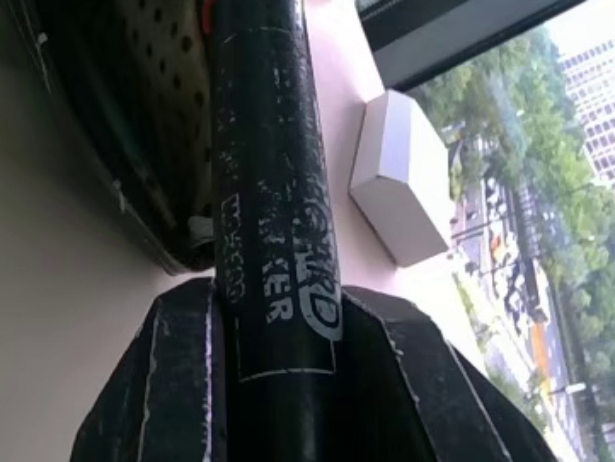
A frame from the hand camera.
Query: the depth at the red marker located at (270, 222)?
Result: 9.1 centimetres
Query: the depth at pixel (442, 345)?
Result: 7.5 centimetres
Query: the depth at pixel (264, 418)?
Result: 7.7 centimetres
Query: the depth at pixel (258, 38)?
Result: 10.9 centimetres
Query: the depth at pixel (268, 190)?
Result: 9.4 centimetres
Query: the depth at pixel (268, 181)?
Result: 9.5 centimetres
